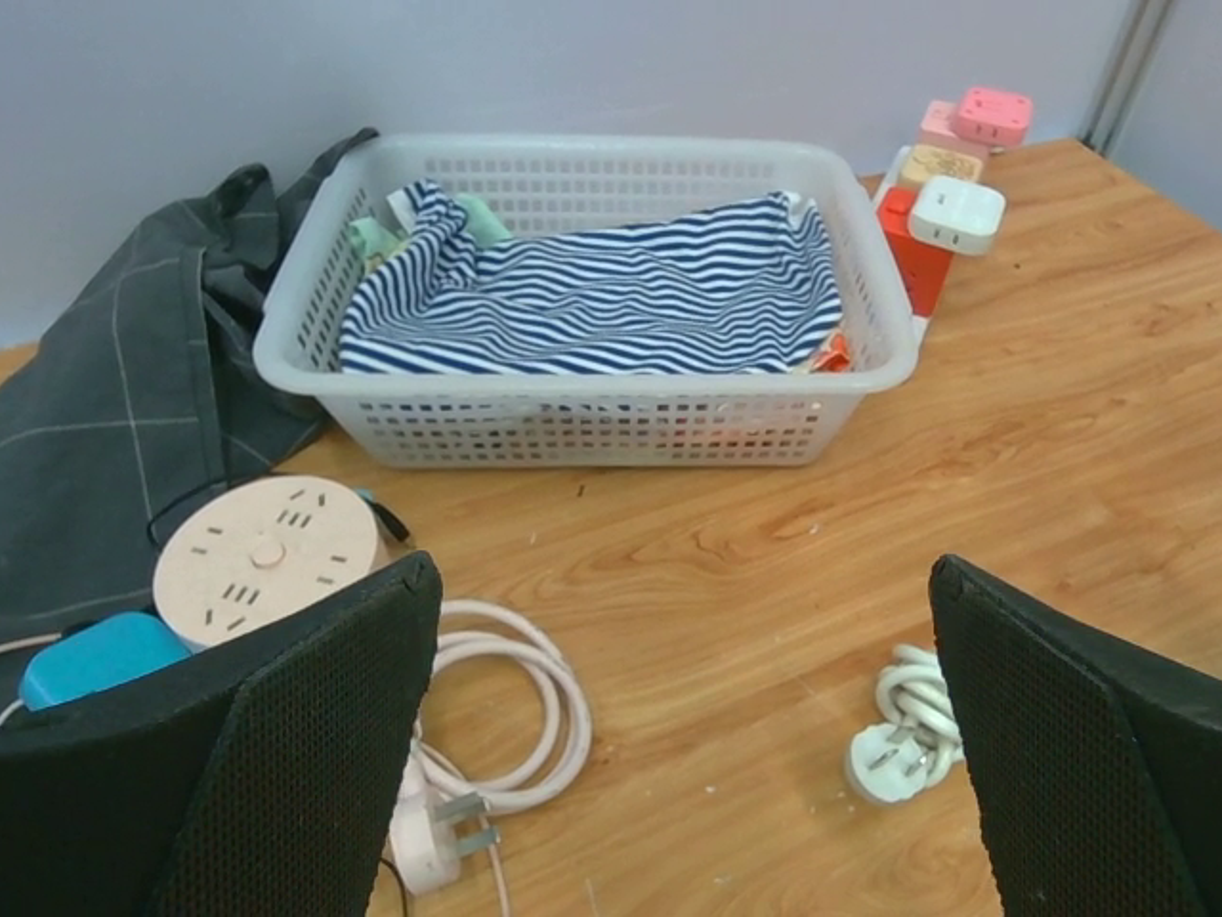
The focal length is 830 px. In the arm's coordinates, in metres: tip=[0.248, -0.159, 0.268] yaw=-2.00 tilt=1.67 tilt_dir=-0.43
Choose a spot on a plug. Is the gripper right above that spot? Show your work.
Plug: at (424, 841)
Going straight down, the gripper lands: below the picture
Offset right in the picture ≈ -0.090 m
Offset up in the picture ≈ 0.027 m
Picture right, in the arm's axes = (cos(yaw), sin(yaw)) = (cos(-2.00), sin(-2.00)) = (-0.416, -0.909)
Picture up, in the arm's axes = (-sin(yaw), cos(yaw)) = (0.909, -0.416)
Move = offset right * picture right + offset up * picture up = -0.090 * (-0.416, -0.909) + 0.027 * (0.909, -0.416) = (0.062, 0.071) m
Target = tip + move = (0.248, -0.159) + (0.062, 0.071) = (0.310, -0.088) m
Length of the move = sqrt(0.062^2 + 0.071^2) = 0.094 m
Lined up (within 0.02 m)? 0.094 >= 0.02, so no
